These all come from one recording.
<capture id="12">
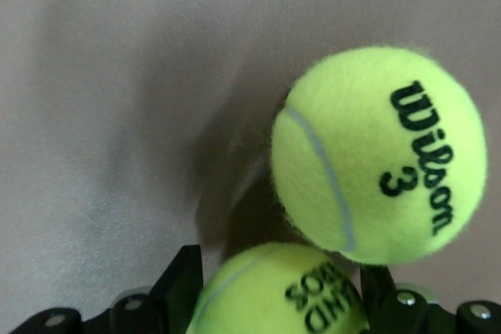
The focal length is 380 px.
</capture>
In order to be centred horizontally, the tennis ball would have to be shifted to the left.
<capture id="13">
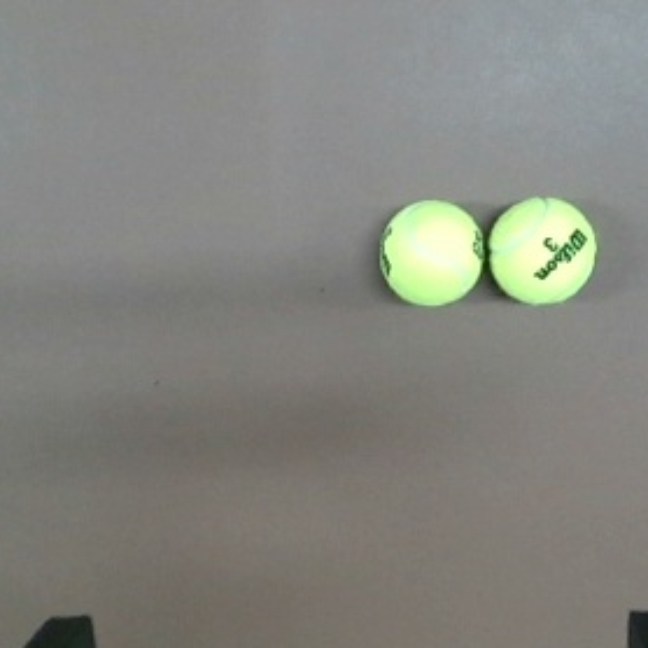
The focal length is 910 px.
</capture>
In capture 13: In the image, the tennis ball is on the right.
